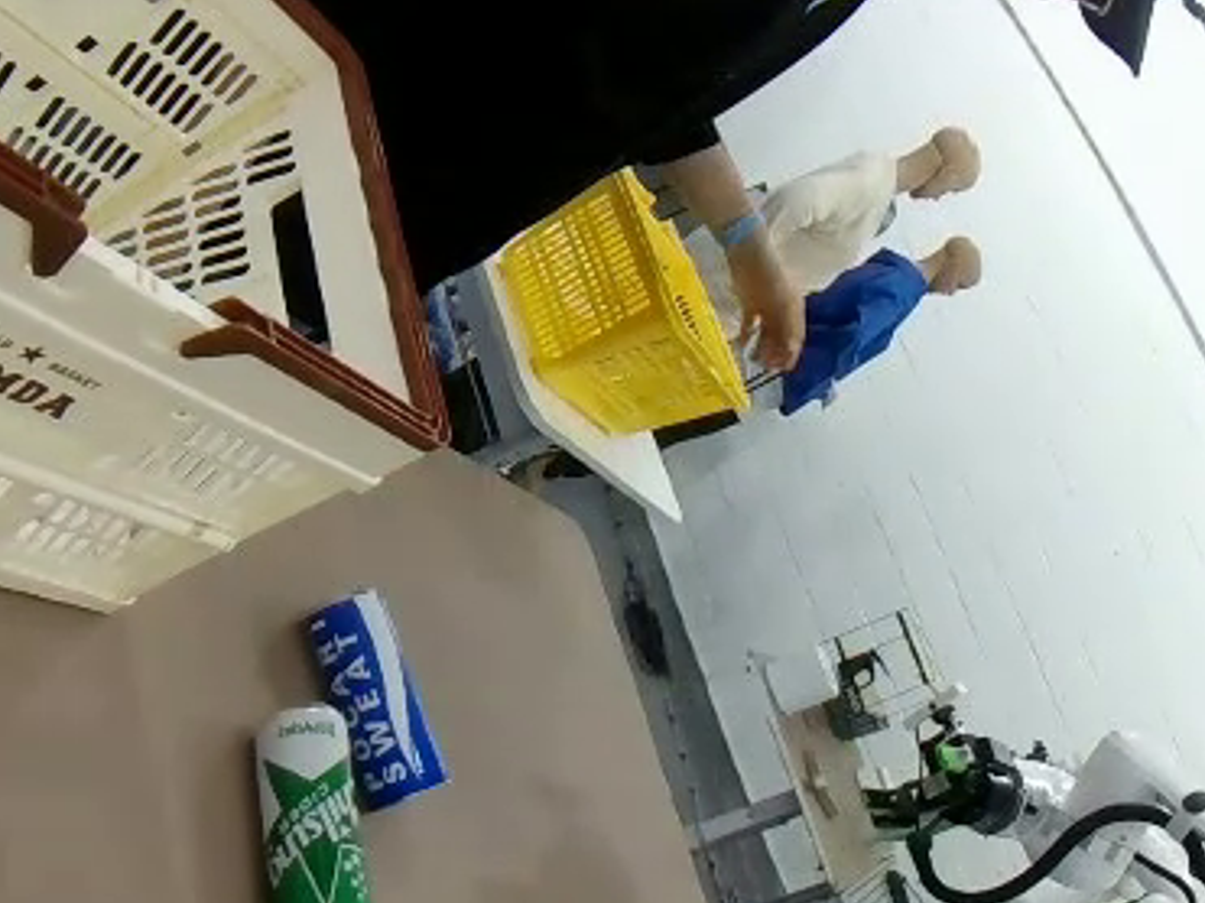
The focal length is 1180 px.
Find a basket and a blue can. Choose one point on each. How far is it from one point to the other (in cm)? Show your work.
Basket: at (625, 329), depth ~ 127.5 cm
Blue can: at (365, 677), depth ~ 69.8 cm
Offset in the image plane ~ 37.0 cm
Depth offset = 127.5 - 69.8 = 57.7 cm
Total distance = sqrt(offset in the image plane**2 + depth offset**2) = sqrt(37.0**2 + 57.7**2) = 68.5 cm
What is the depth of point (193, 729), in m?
0.586
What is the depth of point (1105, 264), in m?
3.783
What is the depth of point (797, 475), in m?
4.088
